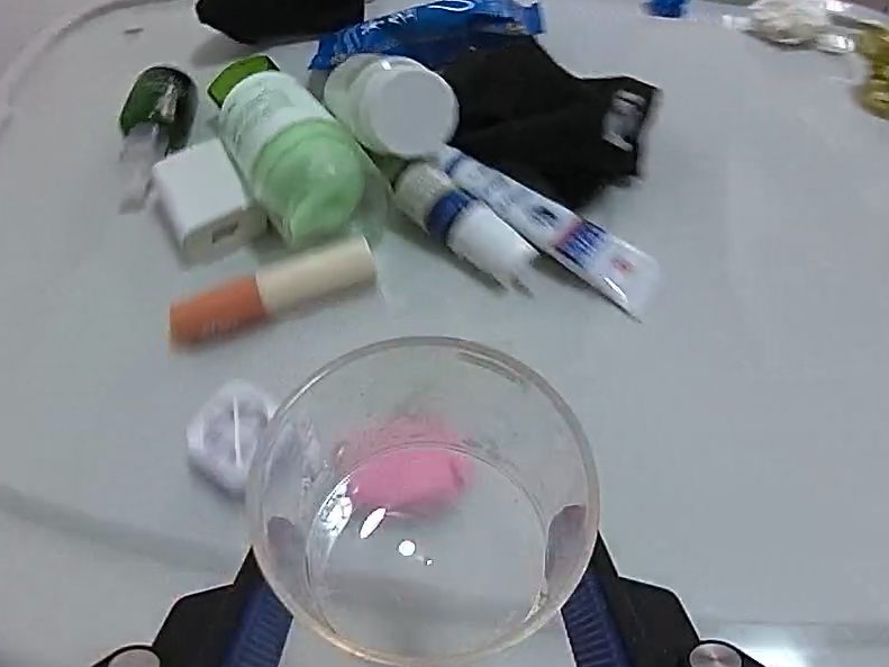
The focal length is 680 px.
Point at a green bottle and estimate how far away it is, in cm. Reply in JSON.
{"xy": [287, 147], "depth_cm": 25.5}
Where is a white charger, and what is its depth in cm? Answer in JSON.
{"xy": [202, 204], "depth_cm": 27.9}
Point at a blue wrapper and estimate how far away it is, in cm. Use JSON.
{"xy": [422, 18], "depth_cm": 30.9}
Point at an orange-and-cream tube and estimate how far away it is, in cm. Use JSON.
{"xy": [270, 294], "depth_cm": 25.9}
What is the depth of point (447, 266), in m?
0.268
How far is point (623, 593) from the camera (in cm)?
9.9
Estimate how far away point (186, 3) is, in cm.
41.0
